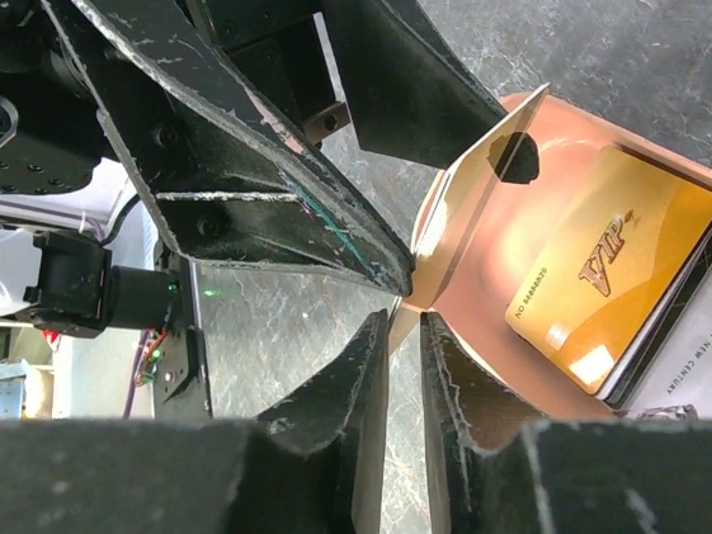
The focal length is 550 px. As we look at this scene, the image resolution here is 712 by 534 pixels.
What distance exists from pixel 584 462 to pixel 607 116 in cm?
23.4

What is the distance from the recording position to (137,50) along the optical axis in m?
0.129

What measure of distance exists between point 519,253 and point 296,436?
0.663ft

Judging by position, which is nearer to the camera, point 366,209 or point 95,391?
point 366,209

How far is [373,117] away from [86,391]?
0.790 m

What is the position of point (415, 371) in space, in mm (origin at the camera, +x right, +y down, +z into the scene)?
(34, 57, 301)

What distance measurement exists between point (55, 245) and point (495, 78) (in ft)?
1.346

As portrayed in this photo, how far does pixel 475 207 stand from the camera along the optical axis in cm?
14.1

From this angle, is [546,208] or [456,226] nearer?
[456,226]

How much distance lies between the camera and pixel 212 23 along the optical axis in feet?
0.537

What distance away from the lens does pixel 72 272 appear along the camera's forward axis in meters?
0.514

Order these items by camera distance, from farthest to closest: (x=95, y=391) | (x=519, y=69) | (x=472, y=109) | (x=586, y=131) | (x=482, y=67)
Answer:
(x=95, y=391) > (x=482, y=67) > (x=519, y=69) > (x=586, y=131) > (x=472, y=109)

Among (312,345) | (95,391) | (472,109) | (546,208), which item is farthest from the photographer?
(95,391)

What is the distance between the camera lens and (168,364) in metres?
0.570

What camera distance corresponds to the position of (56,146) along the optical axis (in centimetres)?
25.5

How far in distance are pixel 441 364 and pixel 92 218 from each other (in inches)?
33.66

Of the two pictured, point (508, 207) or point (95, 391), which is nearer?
point (508, 207)

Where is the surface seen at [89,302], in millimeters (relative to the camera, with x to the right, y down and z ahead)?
(-240, 32, 522)

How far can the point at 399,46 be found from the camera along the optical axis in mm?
166

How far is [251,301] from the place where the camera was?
0.471 metres

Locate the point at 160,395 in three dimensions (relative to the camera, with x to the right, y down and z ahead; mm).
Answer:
(-196, 130, 578)

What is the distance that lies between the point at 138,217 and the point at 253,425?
776mm

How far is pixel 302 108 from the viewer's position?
0.662 ft
